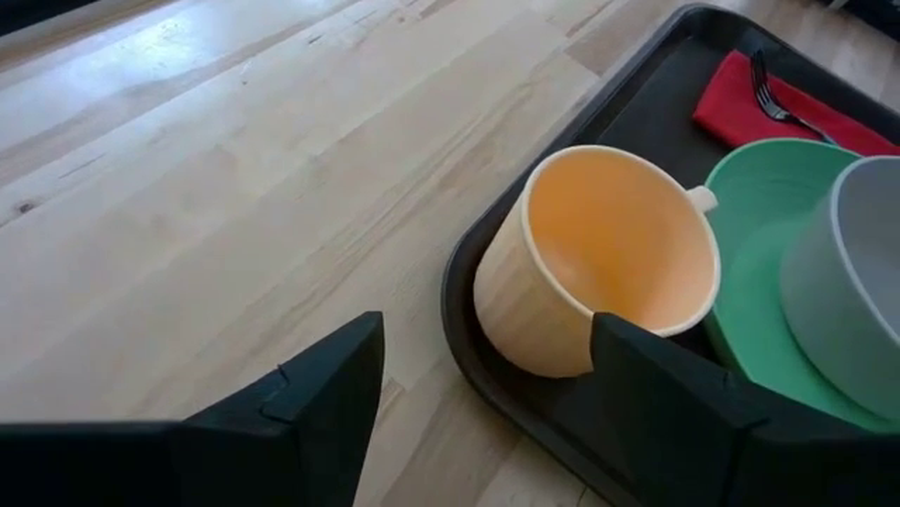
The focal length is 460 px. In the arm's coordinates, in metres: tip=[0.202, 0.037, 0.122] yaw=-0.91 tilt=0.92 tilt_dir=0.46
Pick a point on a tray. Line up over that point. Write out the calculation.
Tray: at (654, 90)
Where the gripper would land: (410, 435)
Error right in the picture ≈ 0.188 m
Error up in the picture ≈ 0.272 m
Picture right, in the arm's axes = (cos(yaw), sin(yaw)) = (cos(-0.91), sin(-0.91)) = (0.614, -0.790)
Picture up, in the arm's axes = (-sin(yaw), cos(yaw)) = (0.790, 0.614)
Move = error right × picture right + error up × picture up = 0.188 × (0.614, -0.790) + 0.272 × (0.790, 0.614) = (0.330, 0.018) m
Goal = tip + move = (0.202, 0.037) + (0.330, 0.018) = (0.532, 0.055) m
Length of the move = √(0.330² + 0.018²) = 0.330 m
Lined up to begin with (within 0.02 m)? 0.330 ≥ 0.02, so no
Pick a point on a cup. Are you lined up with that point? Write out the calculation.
Cup: at (841, 259)
Where the gripper would land: (410, 435)
Error right in the picture ≈ 0.201 m
Error up in the picture ≈ 0.076 m
Picture right, in the arm's axes = (cos(yaw), sin(yaw)) = (cos(-0.91), sin(-0.91)) = (0.614, -0.790)
Picture up, in the arm's axes = (-sin(yaw), cos(yaw)) = (0.790, 0.614)
Move = error right × picture right + error up × picture up = 0.201 × (0.614, -0.790) + 0.076 × (0.790, 0.614) = (0.183, -0.112) m
Goal = tip + move = (0.202, 0.037) + (0.183, -0.112) = (0.385, -0.075) m
Length of the move = √(0.183² + (-0.112)²) = 0.215 m
Lined up (within 0.02 m)? 0.215 ≥ 0.02, so no
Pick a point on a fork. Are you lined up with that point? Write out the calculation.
Fork: at (769, 106)
Where the gripper would land: (410, 435)
Error right in the picture ≈ 0.293 m
Error up in the picture ≈ 0.270 m
Picture right, in the arm's axes = (cos(yaw), sin(yaw)) = (cos(-0.91), sin(-0.91)) = (0.614, -0.790)
Picture up, in the arm's axes = (-sin(yaw), cos(yaw)) = (0.790, 0.614)
Move = error right × picture right + error up × picture up = 0.293 × (0.614, -0.790) + 0.270 × (0.790, 0.614) = (0.393, -0.066) m
Goal = tip + move = (0.202, 0.037) + (0.393, -0.066) = (0.595, -0.029) m
Length of the move = √(0.393² + (-0.066)²) = 0.399 m
Lined up (within 0.02 m)? 0.399 ≥ 0.02, so no
